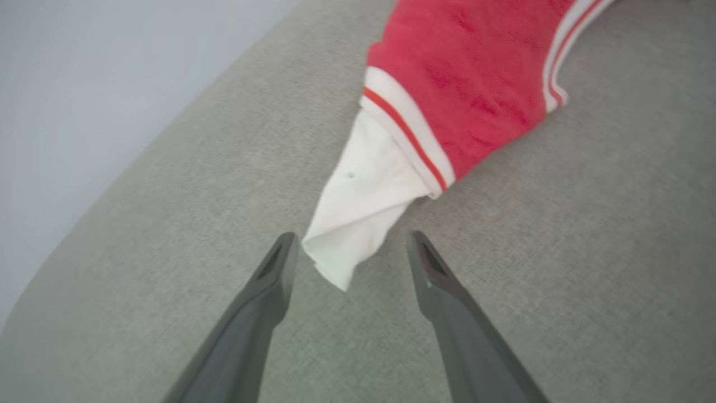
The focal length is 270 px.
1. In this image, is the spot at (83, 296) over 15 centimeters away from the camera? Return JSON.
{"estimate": true}
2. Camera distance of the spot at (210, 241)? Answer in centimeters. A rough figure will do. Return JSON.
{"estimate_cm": 19}
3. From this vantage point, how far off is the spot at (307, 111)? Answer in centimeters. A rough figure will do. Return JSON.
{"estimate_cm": 21}
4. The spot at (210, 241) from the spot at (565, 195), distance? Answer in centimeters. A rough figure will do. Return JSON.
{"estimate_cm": 22}
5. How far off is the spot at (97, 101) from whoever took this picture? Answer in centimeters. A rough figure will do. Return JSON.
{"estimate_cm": 34}
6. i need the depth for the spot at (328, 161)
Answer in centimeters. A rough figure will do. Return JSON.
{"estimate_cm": 18}
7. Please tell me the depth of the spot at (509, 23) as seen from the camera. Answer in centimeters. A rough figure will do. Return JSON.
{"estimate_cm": 14}
